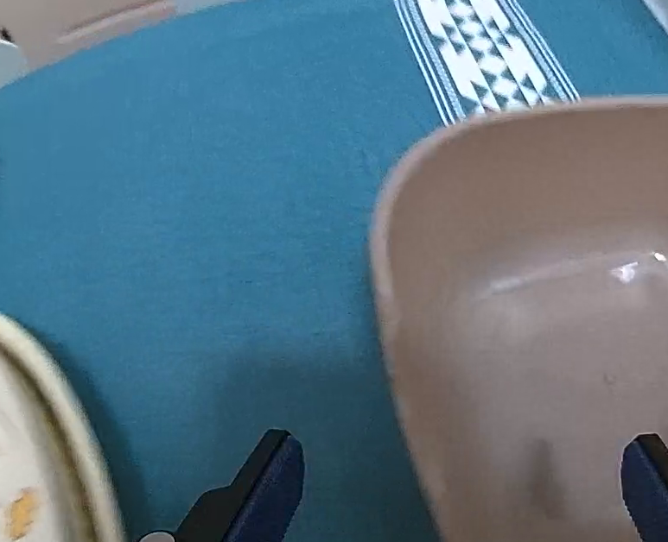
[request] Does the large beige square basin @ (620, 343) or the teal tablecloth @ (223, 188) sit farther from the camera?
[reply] The teal tablecloth lies farther out.
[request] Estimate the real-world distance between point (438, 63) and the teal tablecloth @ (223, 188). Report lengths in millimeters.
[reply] About 124 mm, straight-line.
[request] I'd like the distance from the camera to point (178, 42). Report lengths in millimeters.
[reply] Estimated at 292 mm.
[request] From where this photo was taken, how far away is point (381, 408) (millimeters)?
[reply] The camera is 181 mm from point (381, 408).
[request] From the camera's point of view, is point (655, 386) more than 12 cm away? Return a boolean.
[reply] true
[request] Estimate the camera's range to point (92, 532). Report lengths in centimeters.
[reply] The camera is 14.8 cm from point (92, 532).
